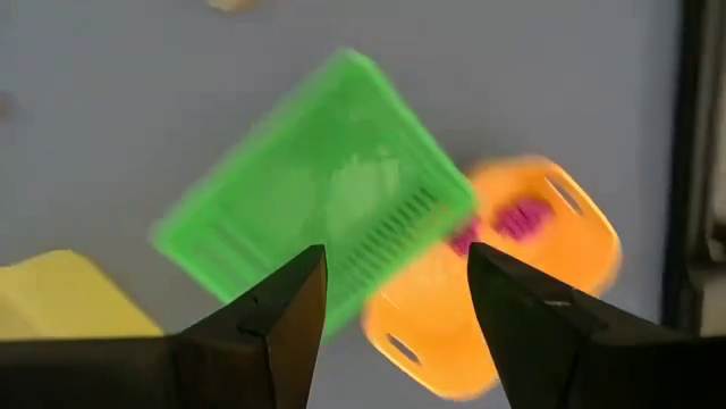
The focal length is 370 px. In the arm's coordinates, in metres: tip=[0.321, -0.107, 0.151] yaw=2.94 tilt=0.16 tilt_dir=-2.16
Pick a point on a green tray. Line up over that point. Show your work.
Green tray: pixel (338, 177)
Spot straight below the gripper: (362, 184)
Error right in the picture ≈ -0.017 m
Error up in the picture ≈ 0.005 m
Picture right, in the arm's axes = (cos(yaw), sin(yaw)) = (cos(2.94), sin(2.94)) = (-0.980, 0.200)
Picture up, in the arm's axes = (-sin(yaw), cos(yaw)) = (-0.200, -0.980)
Move = error right · picture right + error up · picture up = -0.017 · (-0.980, 0.200) + 0.005 · (-0.200, -0.980) = (0.016, -0.008) m
Goal = tip + move = (0.321, -0.107) + (0.016, -0.008) = (0.337, -0.115) m
Length of the move = √(0.016² + (-0.008)²) = 0.018 m
Lined up already (within 0.02 m)? 0.018 < 0.02, so yes
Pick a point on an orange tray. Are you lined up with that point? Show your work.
Orange tray: pixel (422, 330)
Spot straight below the gripper: (362, 184)
Error right in the picture ≈ 0.047 m
Error up in the picture ≈ -0.117 m
Picture right, in the arm's axes = (cos(yaw), sin(yaw)) = (cos(2.94), sin(2.94)) = (-0.980, 0.200)
Picture up, in the arm's axes = (-sin(yaw), cos(yaw)) = (-0.200, -0.980)
Move = error right · picture right + error up · picture up = 0.047 · (-0.980, 0.200) + (-0.117) · (-0.200, -0.980) = (-0.023, 0.124) m
Goal = tip + move = (0.321, -0.107) + (-0.023, 0.124) = (0.298, 0.017) m
Length of the move = √((-0.023)² + 0.124²) = 0.126 m
Lined up (within 0.02 m)? 0.126 ≥ 0.02, so no
